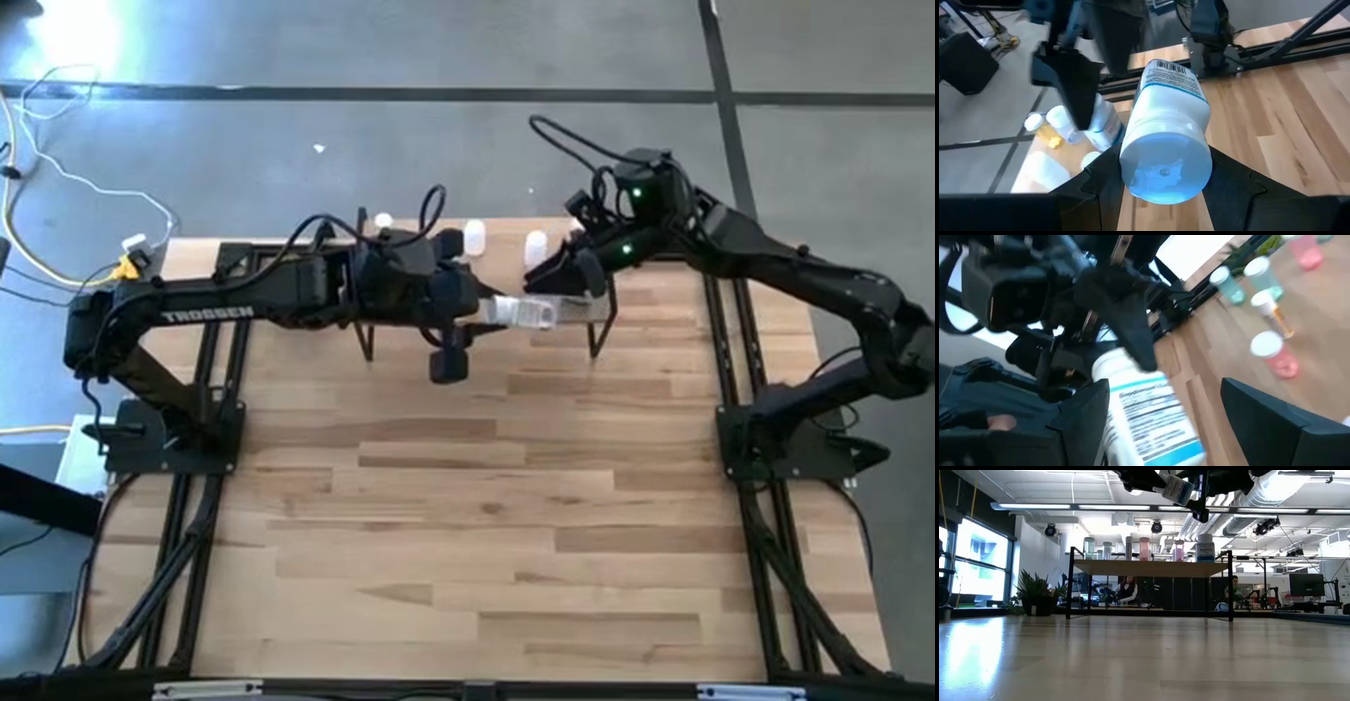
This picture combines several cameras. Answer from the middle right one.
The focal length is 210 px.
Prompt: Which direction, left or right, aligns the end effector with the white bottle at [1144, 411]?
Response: left

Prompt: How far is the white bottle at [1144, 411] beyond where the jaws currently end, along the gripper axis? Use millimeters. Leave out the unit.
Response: 6

